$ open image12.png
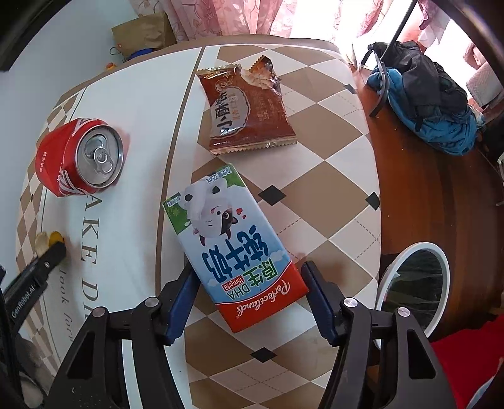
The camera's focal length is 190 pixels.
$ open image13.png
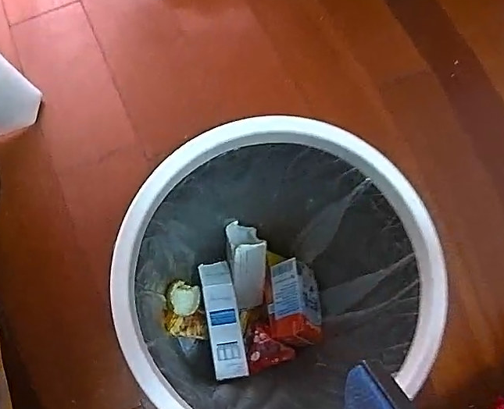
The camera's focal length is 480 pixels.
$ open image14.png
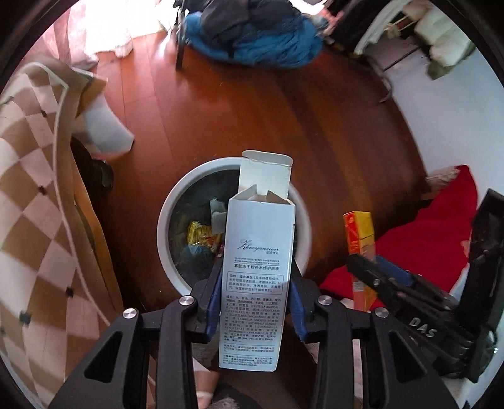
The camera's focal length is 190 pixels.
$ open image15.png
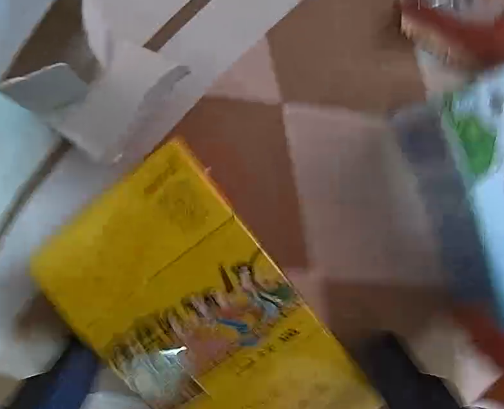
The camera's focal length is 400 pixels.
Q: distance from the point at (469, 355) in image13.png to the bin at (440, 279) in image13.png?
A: 35.6 centimeters.
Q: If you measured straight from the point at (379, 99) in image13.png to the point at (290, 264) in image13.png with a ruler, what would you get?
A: 33.5 centimeters.
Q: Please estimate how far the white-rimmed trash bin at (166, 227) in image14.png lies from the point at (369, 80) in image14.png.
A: 167.5 centimeters.
